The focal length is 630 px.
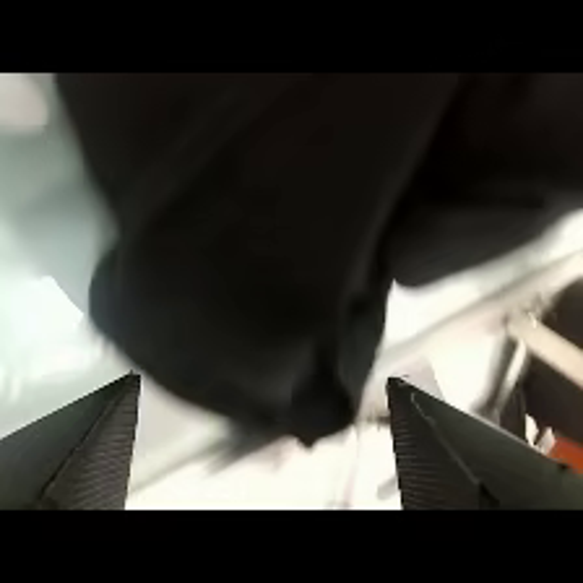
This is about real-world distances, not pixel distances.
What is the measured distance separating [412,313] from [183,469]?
6.95 inches

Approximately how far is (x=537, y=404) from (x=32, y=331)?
1.577 ft

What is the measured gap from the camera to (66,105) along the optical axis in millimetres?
181

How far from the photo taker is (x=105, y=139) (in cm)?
19.4

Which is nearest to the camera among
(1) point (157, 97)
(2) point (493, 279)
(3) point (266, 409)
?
(1) point (157, 97)

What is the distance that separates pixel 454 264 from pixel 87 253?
0.815 feet

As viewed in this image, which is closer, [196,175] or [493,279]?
[196,175]

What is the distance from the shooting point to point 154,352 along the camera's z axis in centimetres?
24.2

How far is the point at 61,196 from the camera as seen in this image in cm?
19.1

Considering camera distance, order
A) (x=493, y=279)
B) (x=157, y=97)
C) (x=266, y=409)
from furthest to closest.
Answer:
(x=493, y=279)
(x=266, y=409)
(x=157, y=97)

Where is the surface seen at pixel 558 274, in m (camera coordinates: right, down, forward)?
(0.247, -0.023, 0.540)

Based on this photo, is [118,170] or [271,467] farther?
[271,467]

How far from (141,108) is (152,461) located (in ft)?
0.483

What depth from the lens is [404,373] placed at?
1.338 feet

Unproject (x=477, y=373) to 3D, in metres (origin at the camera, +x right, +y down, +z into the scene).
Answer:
(0.168, 0.059, 0.512)

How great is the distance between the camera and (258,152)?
0.239m

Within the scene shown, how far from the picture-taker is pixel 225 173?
0.762 feet

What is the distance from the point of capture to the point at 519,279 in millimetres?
493

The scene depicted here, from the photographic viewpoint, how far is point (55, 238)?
0.640 feet

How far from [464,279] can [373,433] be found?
120 mm

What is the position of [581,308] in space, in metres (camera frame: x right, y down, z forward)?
(0.264, 0.006, 0.533)

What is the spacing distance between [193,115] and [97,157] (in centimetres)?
3.9

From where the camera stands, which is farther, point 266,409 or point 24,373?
point 266,409
